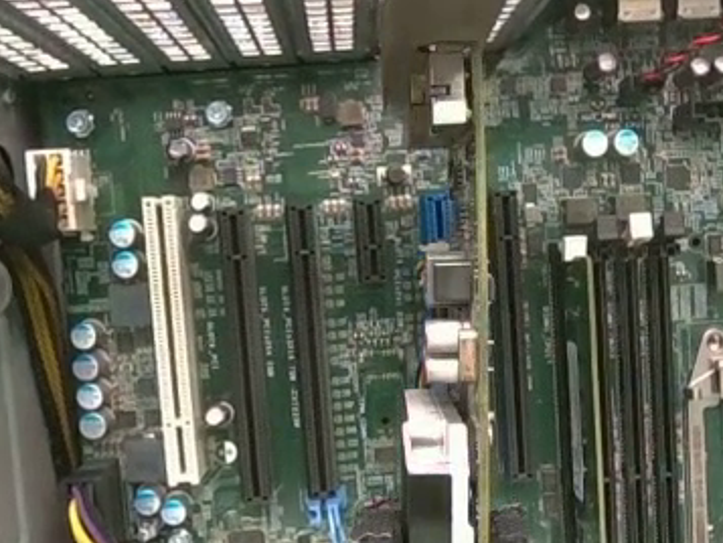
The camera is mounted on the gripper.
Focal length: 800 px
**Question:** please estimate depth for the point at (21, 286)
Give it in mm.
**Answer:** 228 mm

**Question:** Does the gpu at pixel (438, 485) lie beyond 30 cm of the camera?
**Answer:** nope

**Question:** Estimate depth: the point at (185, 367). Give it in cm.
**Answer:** 24.0 cm

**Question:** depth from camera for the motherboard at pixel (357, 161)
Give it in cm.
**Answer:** 24.9 cm

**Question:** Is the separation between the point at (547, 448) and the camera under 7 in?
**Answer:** nope

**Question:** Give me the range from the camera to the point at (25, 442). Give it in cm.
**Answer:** 23.0 cm

